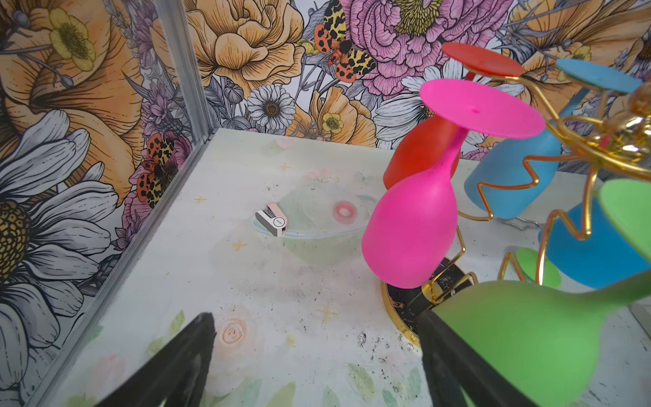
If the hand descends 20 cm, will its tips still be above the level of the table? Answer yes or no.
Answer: yes
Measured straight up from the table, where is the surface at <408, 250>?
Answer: 19.4 cm
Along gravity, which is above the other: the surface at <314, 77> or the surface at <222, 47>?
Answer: the surface at <222, 47>
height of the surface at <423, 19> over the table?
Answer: 27.9 cm
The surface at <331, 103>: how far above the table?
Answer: 9.3 cm
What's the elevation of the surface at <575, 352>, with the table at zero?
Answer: 23.5 cm
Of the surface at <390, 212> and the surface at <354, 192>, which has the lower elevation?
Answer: the surface at <354, 192>
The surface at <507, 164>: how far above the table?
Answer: 20.8 cm
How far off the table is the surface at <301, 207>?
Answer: 0.0 cm
